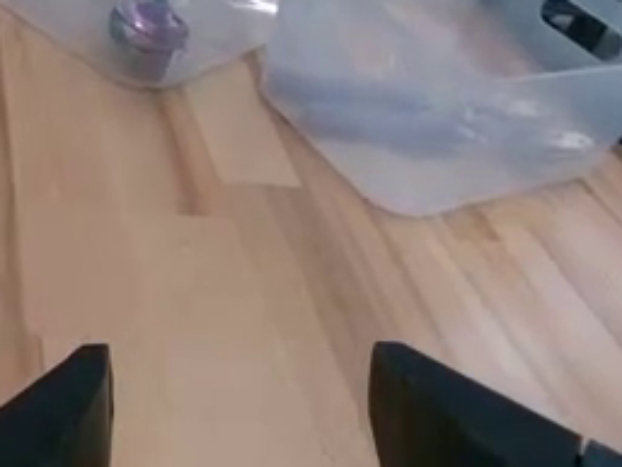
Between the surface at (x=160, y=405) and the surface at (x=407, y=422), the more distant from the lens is the surface at (x=160, y=405).
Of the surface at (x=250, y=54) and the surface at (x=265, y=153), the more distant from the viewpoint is the surface at (x=250, y=54).
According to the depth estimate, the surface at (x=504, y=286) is 380 mm from the camera.
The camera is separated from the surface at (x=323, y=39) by 397 mm.
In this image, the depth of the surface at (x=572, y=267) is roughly 411 mm.
